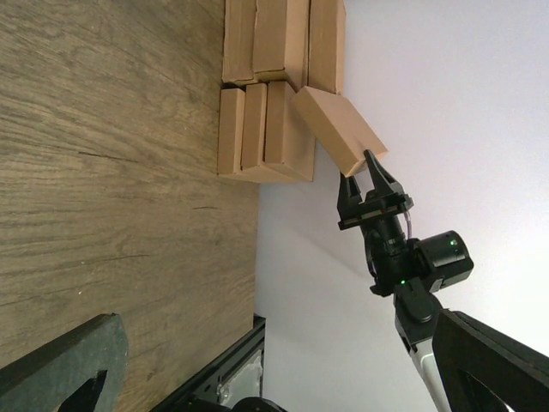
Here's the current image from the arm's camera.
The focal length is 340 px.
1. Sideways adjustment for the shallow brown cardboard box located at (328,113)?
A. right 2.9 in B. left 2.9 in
A.
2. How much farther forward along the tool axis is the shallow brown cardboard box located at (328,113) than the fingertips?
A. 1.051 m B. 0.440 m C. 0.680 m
B.
